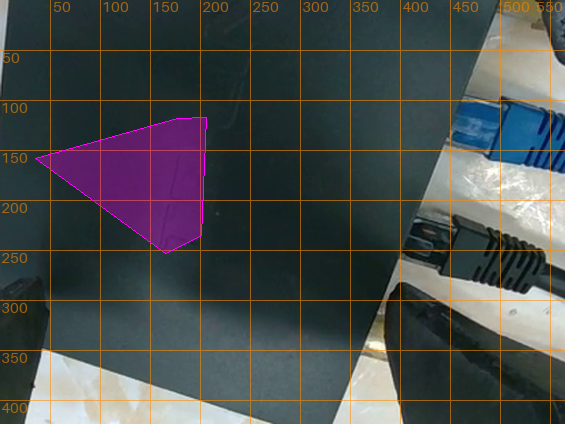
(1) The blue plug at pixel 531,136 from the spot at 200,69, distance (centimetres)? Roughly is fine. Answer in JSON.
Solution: {"answer_cm": 7}
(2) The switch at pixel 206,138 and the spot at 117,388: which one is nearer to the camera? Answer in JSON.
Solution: {"answer": "switch at pixel 206,138"}
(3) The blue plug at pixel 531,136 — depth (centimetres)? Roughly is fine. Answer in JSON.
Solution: {"answer_cm": 14}
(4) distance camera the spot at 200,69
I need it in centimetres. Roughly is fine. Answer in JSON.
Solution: {"answer_cm": 13}
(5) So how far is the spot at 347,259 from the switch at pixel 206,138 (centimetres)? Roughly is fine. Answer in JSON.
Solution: {"answer_cm": 4}
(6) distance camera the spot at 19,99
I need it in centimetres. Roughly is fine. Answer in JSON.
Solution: {"answer_cm": 13}
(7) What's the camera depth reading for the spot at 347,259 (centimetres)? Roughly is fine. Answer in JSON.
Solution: {"answer_cm": 14}
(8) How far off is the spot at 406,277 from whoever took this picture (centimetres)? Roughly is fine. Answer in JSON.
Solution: {"answer_cm": 17}
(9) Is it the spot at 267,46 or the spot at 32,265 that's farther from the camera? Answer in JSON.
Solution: {"answer": "spot at 32,265"}
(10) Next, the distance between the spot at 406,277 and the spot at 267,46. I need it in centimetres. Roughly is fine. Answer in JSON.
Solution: {"answer_cm": 8}
